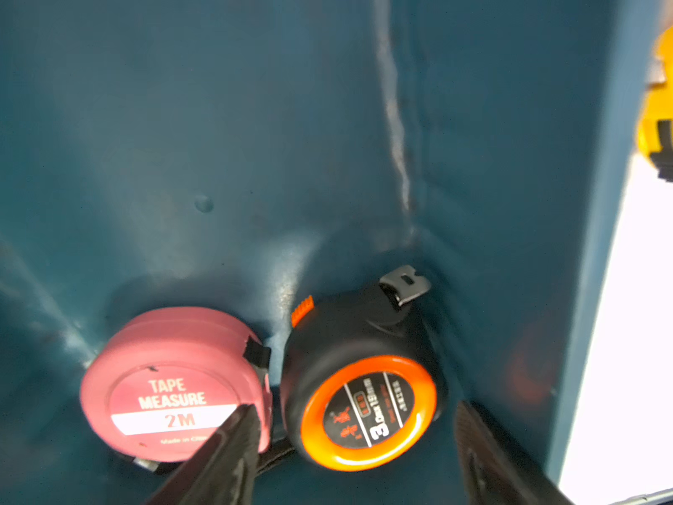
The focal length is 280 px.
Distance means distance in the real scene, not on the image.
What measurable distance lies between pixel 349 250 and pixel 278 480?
10.1 cm

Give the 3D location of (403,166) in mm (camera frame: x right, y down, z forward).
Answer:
(23, -27, 94)

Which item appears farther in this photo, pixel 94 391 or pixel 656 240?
pixel 656 240

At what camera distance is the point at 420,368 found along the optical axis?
0.084 meters

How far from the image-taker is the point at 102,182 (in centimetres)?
8.8

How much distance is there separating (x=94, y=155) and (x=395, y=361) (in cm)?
10.4

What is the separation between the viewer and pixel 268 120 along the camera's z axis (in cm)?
8.5

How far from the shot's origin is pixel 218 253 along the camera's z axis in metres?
0.100

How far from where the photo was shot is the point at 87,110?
3.14 inches

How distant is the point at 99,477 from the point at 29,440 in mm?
28

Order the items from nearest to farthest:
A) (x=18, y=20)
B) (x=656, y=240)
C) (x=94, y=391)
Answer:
(x=18, y=20)
(x=94, y=391)
(x=656, y=240)

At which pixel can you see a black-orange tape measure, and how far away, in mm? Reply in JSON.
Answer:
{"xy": [365, 349], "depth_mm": 83}

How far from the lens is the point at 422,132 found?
8.4 cm

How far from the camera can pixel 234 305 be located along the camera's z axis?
0.109 m

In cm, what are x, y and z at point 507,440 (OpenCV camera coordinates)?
(4.2, 4.3, 6.8)

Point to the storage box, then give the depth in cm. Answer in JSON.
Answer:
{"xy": [194, 130], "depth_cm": 8.4}

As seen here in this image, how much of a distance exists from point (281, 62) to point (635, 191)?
0.137m

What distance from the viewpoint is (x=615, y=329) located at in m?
0.137

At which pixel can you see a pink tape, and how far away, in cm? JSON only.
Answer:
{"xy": [168, 349], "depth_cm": 9.2}

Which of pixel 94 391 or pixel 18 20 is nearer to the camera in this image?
pixel 18 20
